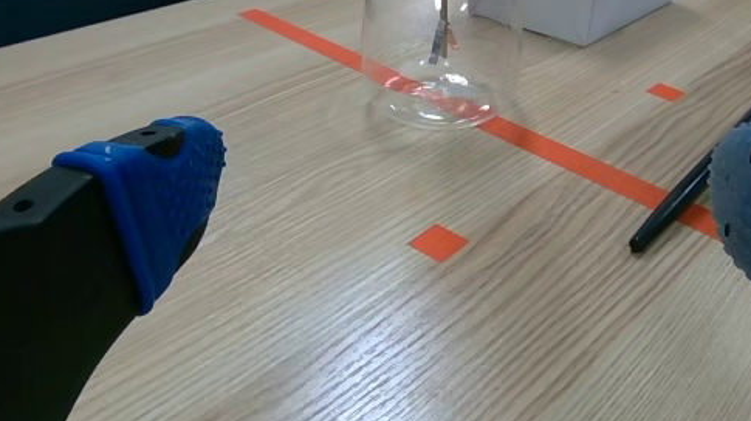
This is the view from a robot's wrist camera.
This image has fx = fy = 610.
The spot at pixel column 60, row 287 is 12 cm above the table.
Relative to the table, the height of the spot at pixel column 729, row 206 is 11 cm.
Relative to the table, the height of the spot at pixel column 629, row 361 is 0 cm.
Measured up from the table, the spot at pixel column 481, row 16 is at 7 cm.
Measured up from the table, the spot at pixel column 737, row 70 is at 0 cm.
